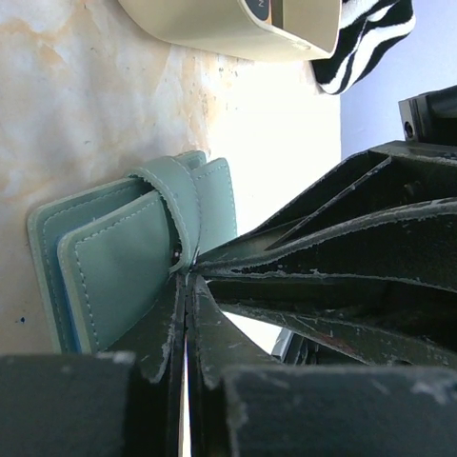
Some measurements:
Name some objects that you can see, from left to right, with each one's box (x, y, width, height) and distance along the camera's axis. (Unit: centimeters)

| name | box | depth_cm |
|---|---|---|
| beige plastic container | [119, 0, 222, 62] | 24.7 |
| black white striped cloth | [311, 0, 105, 94] | 38.1 |

